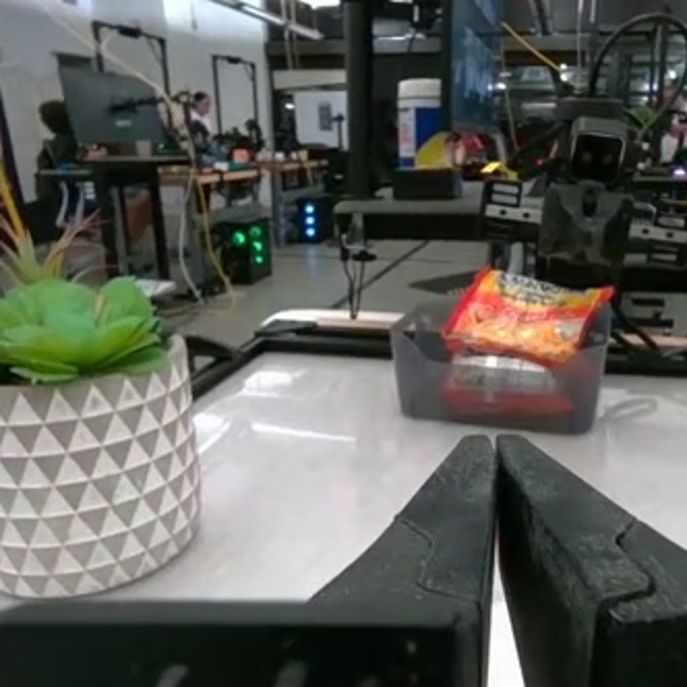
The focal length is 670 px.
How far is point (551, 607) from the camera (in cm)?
7.5
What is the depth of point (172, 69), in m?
5.12
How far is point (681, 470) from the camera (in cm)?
52.3
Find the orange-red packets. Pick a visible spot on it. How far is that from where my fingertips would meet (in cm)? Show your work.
Where the fingertips would meet: pixel (495, 477), depth: about 11.0 cm
Orange-red packets: pixel (522, 319), depth: about 63.6 cm
Ahead = object depth - fingertip depth = 63.6 - 11.0 = 52.6 cm
Right of the fingertips: about 7.4 cm
Down from the fingertips: about -5.7 cm
Total distance = sqrt(ahead^2 + right^2 + down^2) = sqrt(52.6^2 + 7.4^2 + (-5.7)^2) = 53.4 cm
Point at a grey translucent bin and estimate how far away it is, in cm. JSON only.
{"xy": [503, 396], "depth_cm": 59.8}
